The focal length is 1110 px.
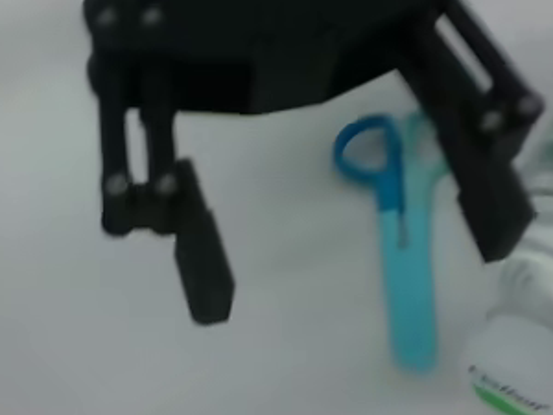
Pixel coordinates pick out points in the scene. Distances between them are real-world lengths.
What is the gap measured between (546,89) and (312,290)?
12.4cm

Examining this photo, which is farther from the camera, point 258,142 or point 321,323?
point 258,142

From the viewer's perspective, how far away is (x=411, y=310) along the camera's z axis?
374 mm

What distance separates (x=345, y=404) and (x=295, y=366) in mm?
25

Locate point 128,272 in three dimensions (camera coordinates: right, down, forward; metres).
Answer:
(-0.058, 0.025, 0.436)

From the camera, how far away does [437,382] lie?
36.0cm

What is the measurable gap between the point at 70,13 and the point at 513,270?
32.7cm

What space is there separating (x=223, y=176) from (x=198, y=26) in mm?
229

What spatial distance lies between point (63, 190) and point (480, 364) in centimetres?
23.0

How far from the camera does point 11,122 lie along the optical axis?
527 millimetres

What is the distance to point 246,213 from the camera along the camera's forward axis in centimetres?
43.8

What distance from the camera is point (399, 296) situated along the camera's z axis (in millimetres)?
380

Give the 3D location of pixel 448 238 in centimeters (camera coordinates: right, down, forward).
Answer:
(6.1, 1.1, 39.9)

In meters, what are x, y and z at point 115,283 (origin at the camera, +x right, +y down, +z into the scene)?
(-0.063, 0.030, 0.433)

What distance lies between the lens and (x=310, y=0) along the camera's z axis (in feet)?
0.762

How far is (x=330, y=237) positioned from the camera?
1.366 ft

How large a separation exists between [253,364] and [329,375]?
0.029m

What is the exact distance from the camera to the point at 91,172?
0.485 meters

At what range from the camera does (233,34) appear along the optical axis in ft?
0.756

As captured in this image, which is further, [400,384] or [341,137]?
[341,137]
